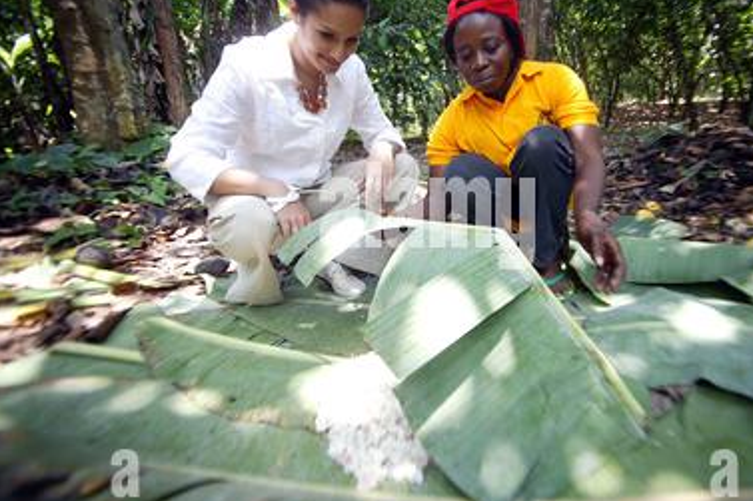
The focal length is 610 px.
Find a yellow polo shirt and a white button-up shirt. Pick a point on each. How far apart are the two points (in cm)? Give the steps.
Yellow polo shirt: pixel (510, 114), depth ≈ 182.8 cm
White button-up shirt: pixel (272, 118), depth ≈ 174.5 cm
Difference in the image plane ≈ 69.1 cm
Depth difference = 182.8 - 174.5 = 8.3 cm
Total distance = √(difference in the image plane² + depth difference²) = √(69.1² + 8.3²) = 69.6 cm
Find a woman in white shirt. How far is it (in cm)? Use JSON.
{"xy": [290, 132], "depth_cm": 179.3}
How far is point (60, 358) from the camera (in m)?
1.257
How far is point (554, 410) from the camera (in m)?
0.983
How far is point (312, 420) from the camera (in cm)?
109.5
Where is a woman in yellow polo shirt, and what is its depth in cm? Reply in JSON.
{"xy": [520, 136], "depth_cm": 182.5}
